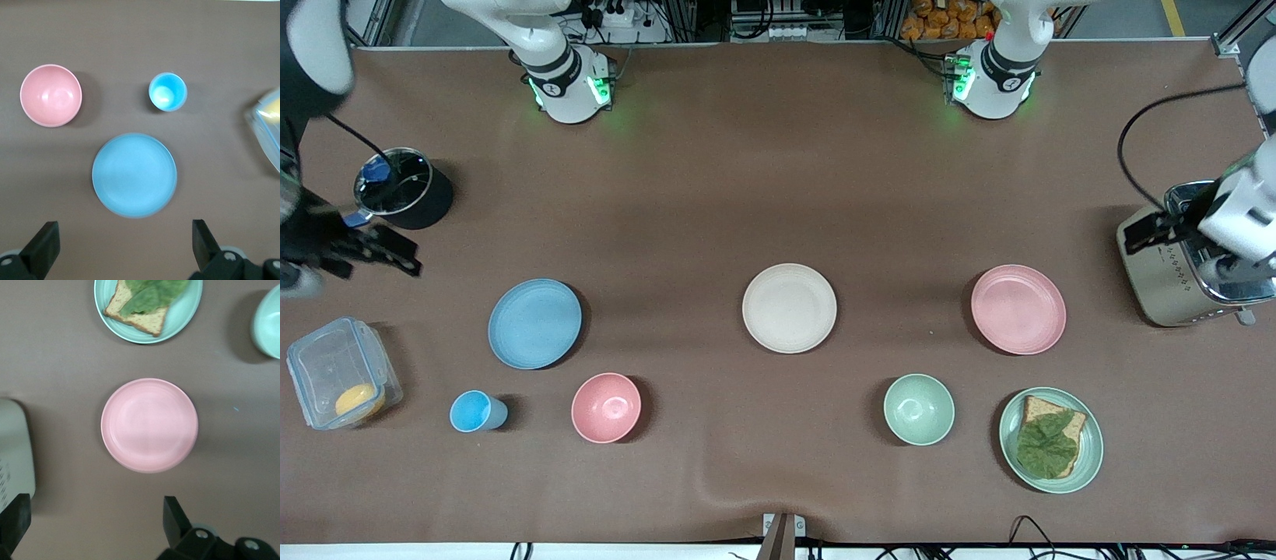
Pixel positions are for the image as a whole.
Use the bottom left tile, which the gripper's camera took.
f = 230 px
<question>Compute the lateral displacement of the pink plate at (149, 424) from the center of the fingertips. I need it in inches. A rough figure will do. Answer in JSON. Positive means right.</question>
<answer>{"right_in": 4}</answer>
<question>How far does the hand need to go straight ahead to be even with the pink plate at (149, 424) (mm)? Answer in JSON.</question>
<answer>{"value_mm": 329}</answer>
